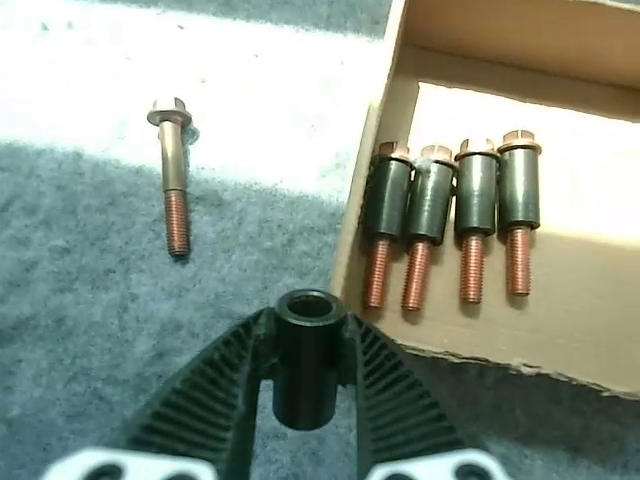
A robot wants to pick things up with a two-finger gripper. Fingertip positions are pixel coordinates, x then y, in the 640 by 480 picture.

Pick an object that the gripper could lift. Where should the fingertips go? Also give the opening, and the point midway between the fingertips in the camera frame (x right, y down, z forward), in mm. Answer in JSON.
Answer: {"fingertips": [[139, 179], [212, 179]], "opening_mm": 34, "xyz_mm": [-73, -29, 214]}

